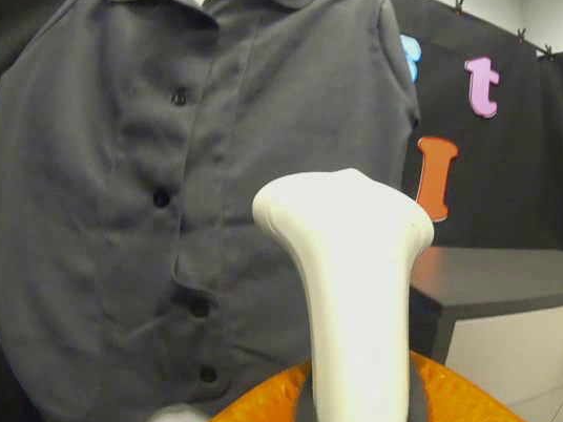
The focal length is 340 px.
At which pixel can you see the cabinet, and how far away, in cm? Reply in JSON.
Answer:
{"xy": [555, 321], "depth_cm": 25.7}

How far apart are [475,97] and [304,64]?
3.555 ft

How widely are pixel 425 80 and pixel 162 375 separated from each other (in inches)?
47.32

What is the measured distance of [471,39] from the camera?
42.65 inches

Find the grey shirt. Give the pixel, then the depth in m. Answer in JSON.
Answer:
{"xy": [157, 184], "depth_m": 0.279}

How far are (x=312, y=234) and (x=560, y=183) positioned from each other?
150.2cm

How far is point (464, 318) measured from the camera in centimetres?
24.3

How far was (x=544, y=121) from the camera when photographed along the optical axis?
1174 millimetres

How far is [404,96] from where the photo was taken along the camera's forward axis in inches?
12.13

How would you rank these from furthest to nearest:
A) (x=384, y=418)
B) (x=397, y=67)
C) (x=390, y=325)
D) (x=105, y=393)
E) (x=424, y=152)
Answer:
(x=424, y=152) → (x=397, y=67) → (x=105, y=393) → (x=390, y=325) → (x=384, y=418)

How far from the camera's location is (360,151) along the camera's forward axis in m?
0.31

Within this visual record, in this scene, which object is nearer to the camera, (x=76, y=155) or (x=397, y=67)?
(x=76, y=155)

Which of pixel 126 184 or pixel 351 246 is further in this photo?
pixel 126 184

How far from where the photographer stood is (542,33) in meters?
1.62

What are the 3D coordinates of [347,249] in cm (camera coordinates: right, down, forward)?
(2.5, 1.7, 13.1)

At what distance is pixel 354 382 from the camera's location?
0.10m

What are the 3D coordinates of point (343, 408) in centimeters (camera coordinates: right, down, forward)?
(1.6, 7.2, 9.2)

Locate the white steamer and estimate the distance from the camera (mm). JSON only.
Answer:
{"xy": [355, 321], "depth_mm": 113}

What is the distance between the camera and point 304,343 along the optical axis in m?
0.30

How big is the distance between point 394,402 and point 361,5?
1.427 ft
